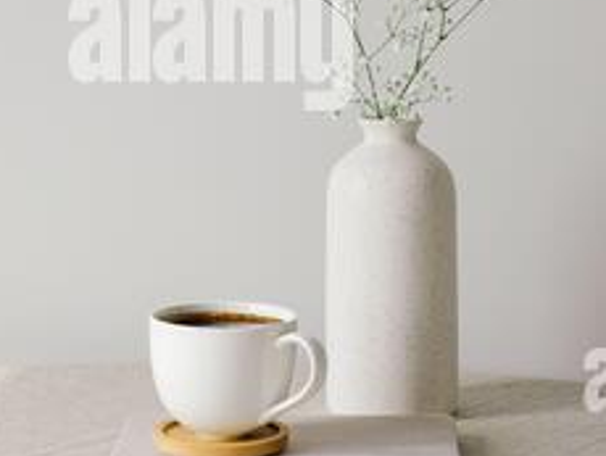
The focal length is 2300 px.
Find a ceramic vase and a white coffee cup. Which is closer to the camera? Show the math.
Ceramic vase: pixel (391, 278), depth ~ 155.5 cm
White coffee cup: pixel (230, 365), depth ~ 140.3 cm
Comparison: 140.3 < 155.5
Closer: white coffee cup
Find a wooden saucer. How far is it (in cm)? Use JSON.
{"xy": [220, 449], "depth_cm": 141.3}
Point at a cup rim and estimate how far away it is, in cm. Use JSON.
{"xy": [227, 307], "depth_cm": 148.9}
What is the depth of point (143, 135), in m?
2.035
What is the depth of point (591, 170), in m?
1.995
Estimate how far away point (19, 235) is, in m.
2.051
